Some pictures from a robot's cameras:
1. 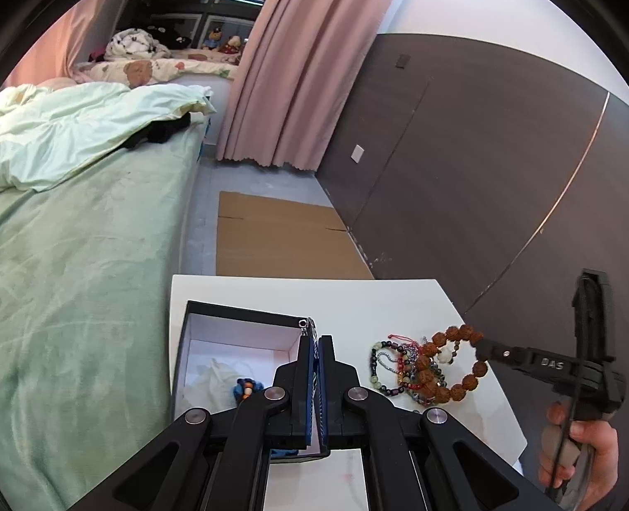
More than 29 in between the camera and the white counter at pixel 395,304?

no

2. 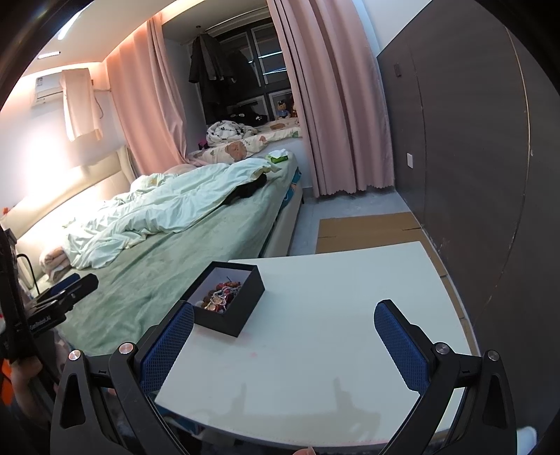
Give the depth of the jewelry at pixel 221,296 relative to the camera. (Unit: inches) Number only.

14.1

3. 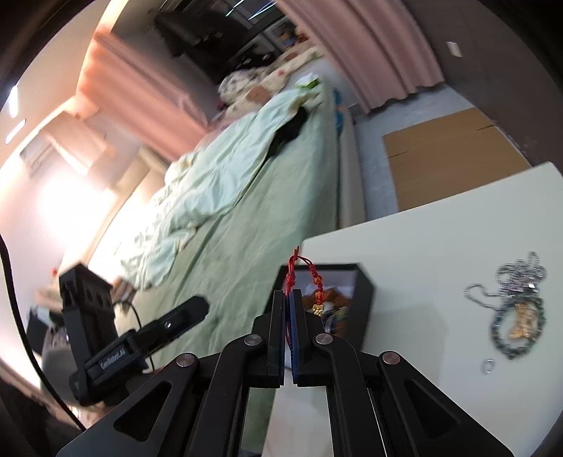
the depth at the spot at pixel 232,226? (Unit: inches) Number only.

22.7

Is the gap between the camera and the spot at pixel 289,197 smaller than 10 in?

no

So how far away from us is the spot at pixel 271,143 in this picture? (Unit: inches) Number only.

26.2

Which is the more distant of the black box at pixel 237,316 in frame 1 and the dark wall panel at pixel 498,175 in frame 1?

dark wall panel

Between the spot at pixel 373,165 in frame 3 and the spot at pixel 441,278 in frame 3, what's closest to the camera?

spot at pixel 441,278 in frame 3

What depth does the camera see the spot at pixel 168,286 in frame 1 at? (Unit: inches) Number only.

10.7

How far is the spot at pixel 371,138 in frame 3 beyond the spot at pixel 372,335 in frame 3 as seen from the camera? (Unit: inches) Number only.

37.8

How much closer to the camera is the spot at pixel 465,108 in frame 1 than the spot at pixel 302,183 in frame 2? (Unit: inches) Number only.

43.3

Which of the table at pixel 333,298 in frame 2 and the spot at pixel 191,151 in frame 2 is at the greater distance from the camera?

spot at pixel 191,151 in frame 2

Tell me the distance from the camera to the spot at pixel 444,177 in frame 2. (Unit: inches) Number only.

29.7

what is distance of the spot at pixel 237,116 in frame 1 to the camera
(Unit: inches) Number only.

51.0

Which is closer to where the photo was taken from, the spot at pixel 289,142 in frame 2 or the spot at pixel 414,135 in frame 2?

spot at pixel 414,135 in frame 2

